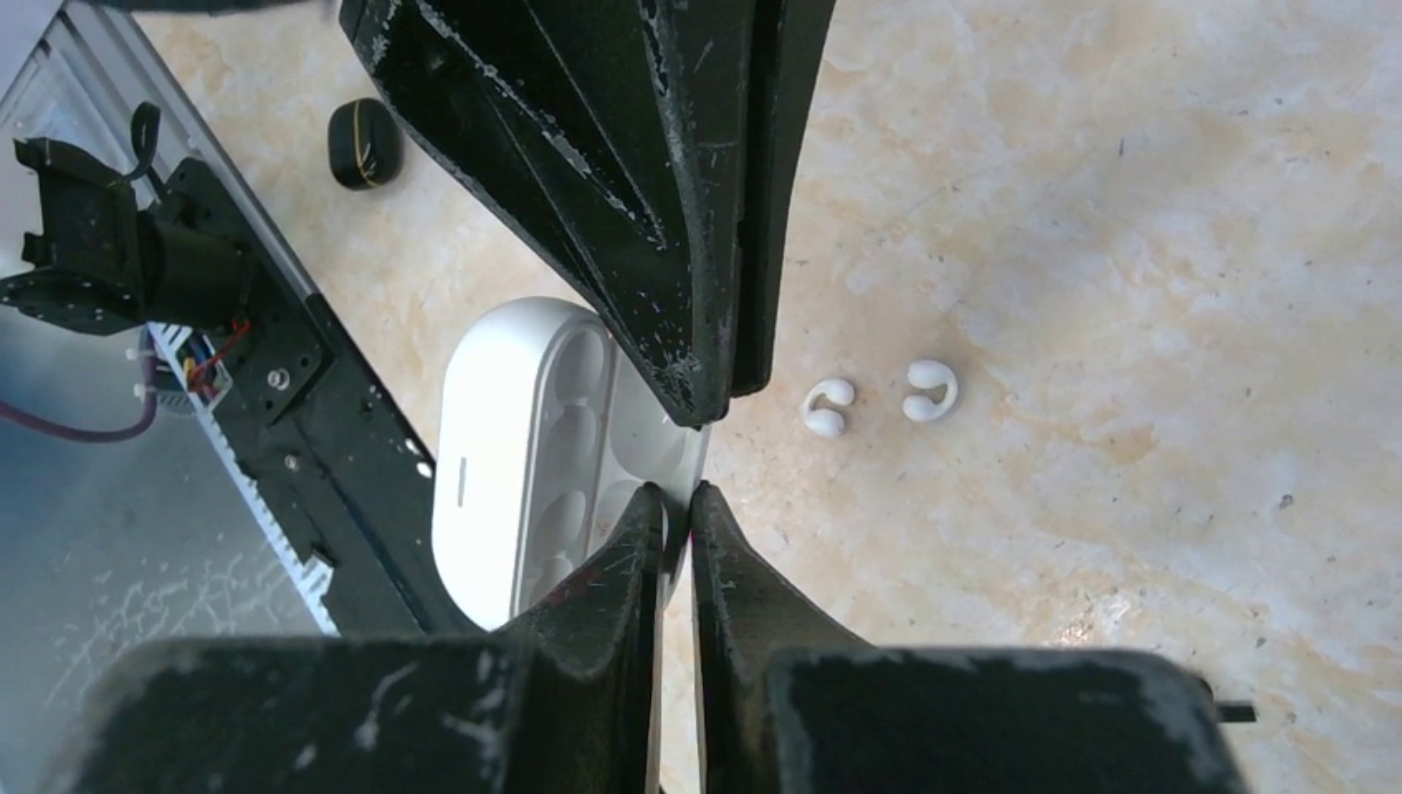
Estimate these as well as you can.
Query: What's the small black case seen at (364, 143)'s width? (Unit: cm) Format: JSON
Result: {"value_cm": 4}
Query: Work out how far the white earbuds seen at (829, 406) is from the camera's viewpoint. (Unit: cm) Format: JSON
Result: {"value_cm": 34}
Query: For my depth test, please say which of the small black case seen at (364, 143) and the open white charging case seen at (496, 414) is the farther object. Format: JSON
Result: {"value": "small black case"}
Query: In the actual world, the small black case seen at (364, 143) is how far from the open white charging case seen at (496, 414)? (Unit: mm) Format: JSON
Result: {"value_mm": 376}
